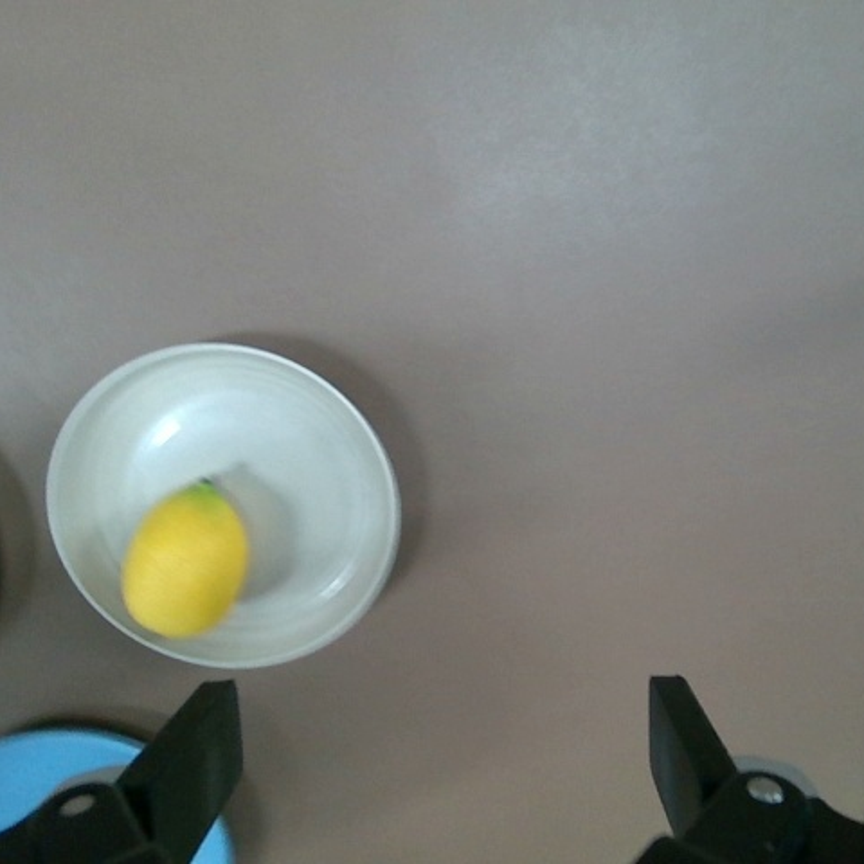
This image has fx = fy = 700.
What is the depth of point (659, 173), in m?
0.398
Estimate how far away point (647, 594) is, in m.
0.466
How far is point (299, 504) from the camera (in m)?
0.425
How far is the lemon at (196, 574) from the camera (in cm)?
36.7
